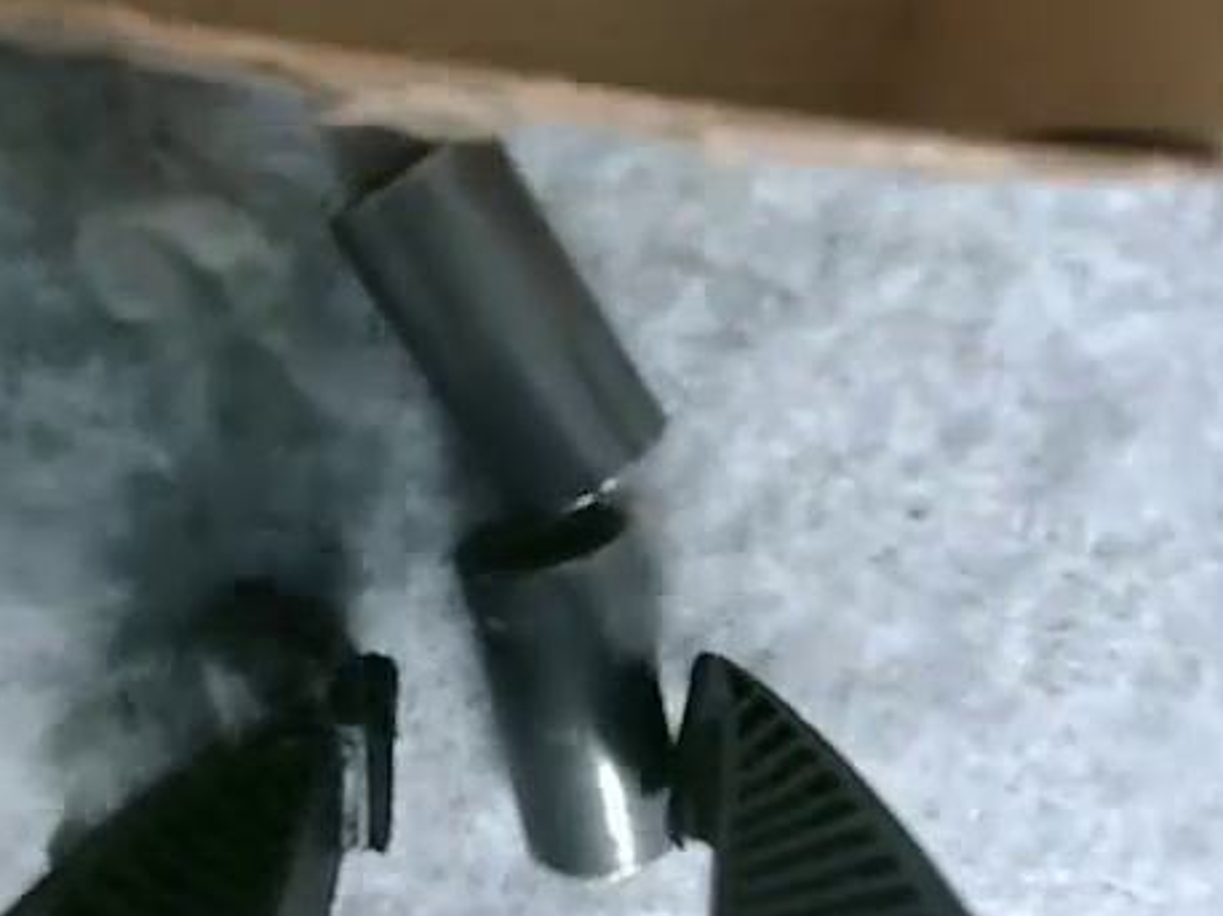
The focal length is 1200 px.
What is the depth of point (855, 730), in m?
0.136
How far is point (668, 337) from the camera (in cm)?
12.4
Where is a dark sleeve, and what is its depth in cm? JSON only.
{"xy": [562, 722], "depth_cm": 12.0}
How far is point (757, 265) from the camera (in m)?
0.122
